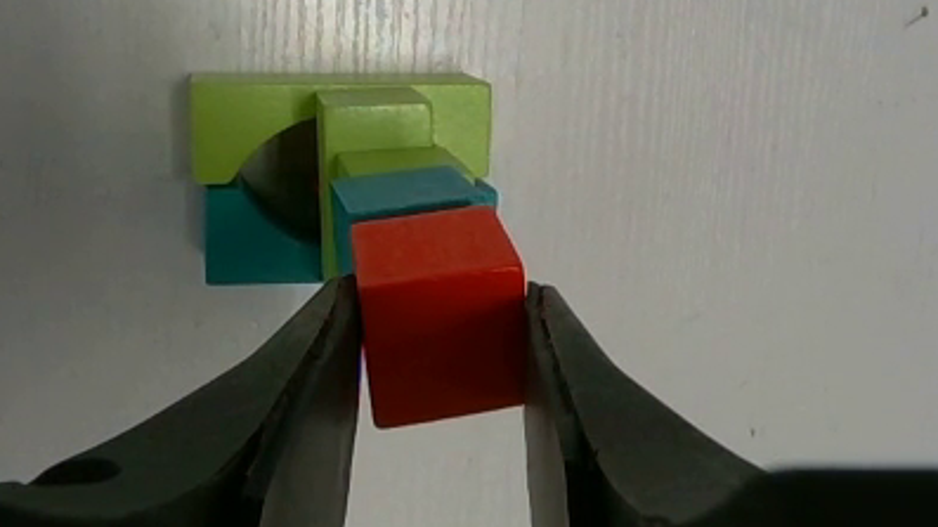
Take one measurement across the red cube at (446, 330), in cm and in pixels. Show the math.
Real size ≈ 3.3 cm
Opposite edges: (433, 213), (456, 415)
Apparent size = √((456 - 433)² + (415 - 213)²) = 203 px
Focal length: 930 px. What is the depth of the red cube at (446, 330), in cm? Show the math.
Depth = focal length · real size / apparent size = 930 · 3.3 / 203 = 15.1 cm
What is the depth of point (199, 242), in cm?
25.1
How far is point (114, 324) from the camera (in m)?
0.249
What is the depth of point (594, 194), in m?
0.283
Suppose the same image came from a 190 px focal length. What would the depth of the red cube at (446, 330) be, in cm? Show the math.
Depth = focal length · real size / apparent size = 190 · 3.3 / 203 = 3.1 cm
